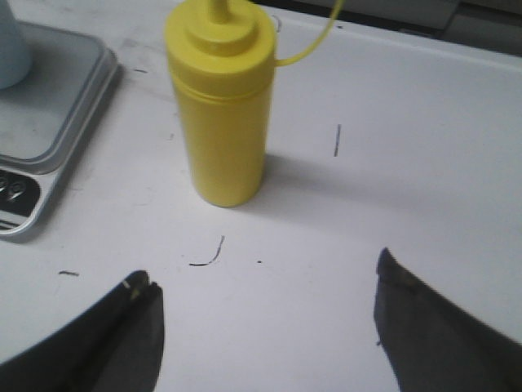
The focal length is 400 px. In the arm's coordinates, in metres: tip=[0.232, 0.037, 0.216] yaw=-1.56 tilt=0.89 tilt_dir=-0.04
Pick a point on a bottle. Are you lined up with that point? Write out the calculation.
Bottle: at (220, 41)
Where the gripper would land if lowered straight down: (253, 372)
Gap right in the picture: about -0.020 m
Gap up in the picture: about 0.138 m
Picture right, in the arm's axes = (cos(yaw), sin(yaw)) = (cos(-1.56), sin(-1.56)) = (0.011, -1.000)
Picture up, in the arm's axes = (-sin(yaw), cos(yaw)) = (1.000, 0.011)
Move = gap right * picture right + gap up * picture up = -0.020 * (0.011, -1.000) + 0.138 * (1.000, 0.011) = (0.138, 0.022) m
Goal = tip + move = (0.232, 0.037) + (0.138, 0.022) = (0.370, 0.059) m
Distance to move = sqrt(0.138^2 + 0.022^2) = 0.140 m
Lined up (within 0.02 m)? 0.140 >= 0.02, so no
